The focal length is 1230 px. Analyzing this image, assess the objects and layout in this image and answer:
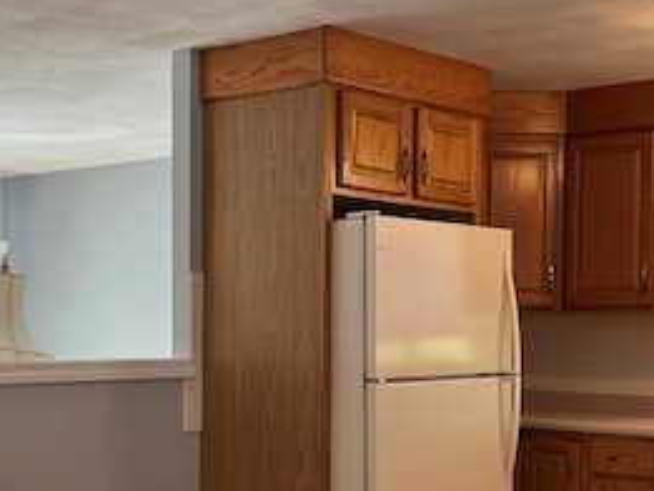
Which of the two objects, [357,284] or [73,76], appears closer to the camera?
[357,284]

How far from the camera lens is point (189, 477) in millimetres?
4321

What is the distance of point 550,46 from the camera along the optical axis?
14.1 feet

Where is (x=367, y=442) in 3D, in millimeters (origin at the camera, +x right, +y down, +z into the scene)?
(129, 631, 3910)

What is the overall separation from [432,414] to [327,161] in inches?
36.0

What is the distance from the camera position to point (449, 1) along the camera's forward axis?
146 inches

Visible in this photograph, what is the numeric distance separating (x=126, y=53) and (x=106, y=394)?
1250mm

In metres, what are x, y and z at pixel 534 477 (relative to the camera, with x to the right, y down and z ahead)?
(0.83, 0.92, 4.82)

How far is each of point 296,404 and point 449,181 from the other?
3.38ft

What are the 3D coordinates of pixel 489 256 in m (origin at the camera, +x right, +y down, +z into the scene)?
(0.58, 0.04, 4.39)

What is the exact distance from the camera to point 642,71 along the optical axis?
4.71 metres

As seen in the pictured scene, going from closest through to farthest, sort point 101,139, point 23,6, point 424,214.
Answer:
1. point 23,6
2. point 424,214
3. point 101,139

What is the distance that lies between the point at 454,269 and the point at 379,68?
28.5 inches

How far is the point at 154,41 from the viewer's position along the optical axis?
4.29 metres

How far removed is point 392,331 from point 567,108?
5.32 ft

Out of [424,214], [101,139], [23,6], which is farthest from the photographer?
[101,139]

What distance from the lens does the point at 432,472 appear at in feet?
13.5

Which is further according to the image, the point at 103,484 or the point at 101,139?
the point at 101,139

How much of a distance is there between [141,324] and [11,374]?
12.4ft

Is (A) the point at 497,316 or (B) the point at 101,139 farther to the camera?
(B) the point at 101,139

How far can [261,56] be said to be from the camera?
4220 mm

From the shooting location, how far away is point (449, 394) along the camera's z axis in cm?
419

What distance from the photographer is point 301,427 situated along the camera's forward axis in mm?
4052
